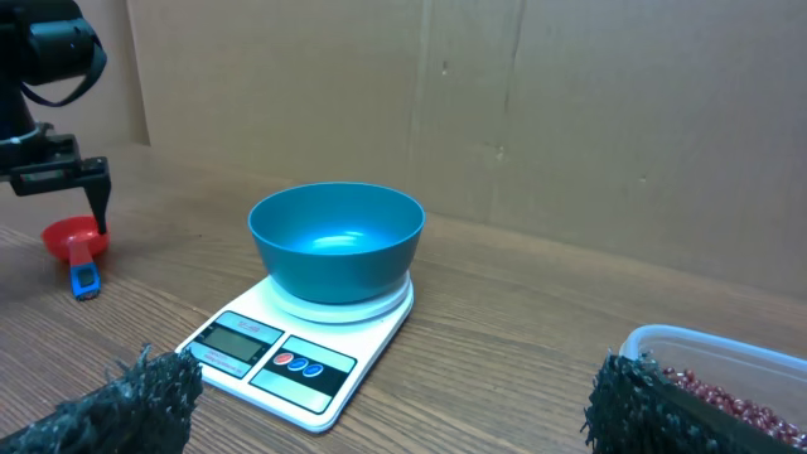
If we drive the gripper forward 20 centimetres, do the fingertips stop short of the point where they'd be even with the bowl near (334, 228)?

yes

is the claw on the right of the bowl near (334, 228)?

yes

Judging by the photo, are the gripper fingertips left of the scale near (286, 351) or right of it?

right

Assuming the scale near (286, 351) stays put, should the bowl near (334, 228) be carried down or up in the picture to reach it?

down

